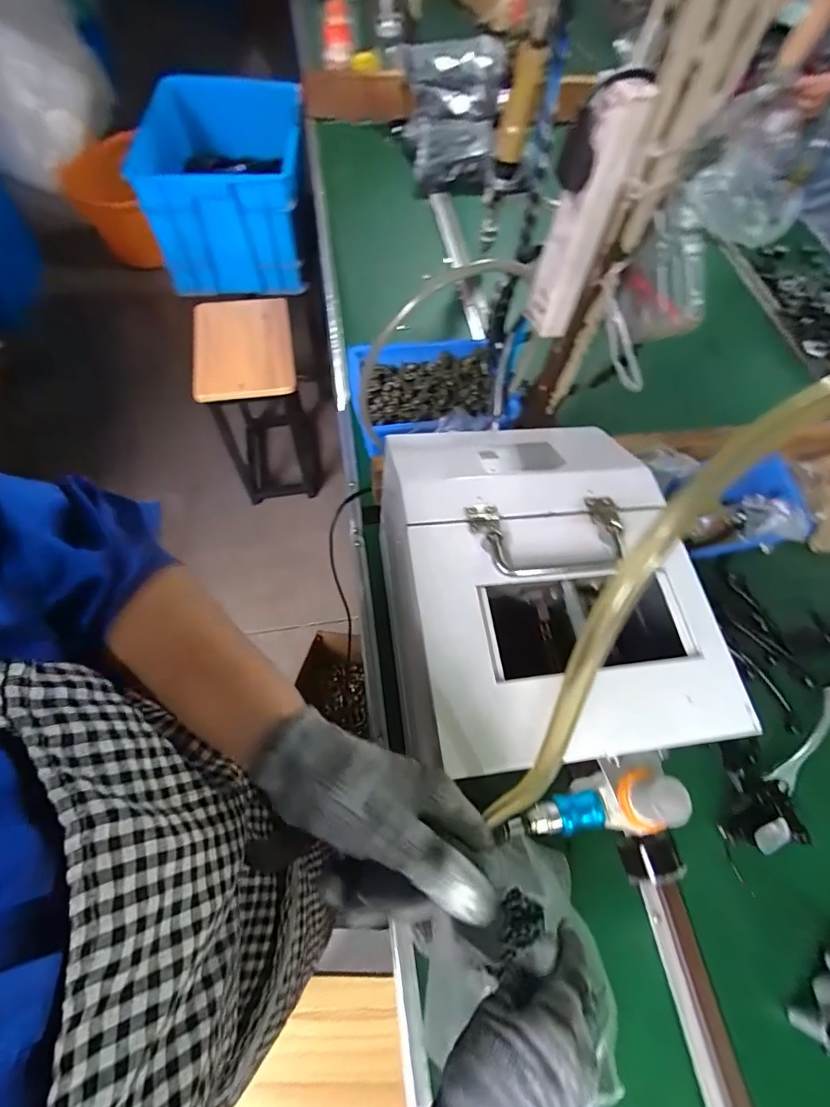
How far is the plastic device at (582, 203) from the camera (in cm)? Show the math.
Edge pixels: (629, 69), (533, 331)
Physical span ≈ 25.6 cm
Span in pixels = √((629 − 533)² + (331 − 69)²) = 279 px
Focal length ≈ 470 px
Distance = focal length × physical span / span in pixels = 470 × 25.6 / 279 = 43.1 cm
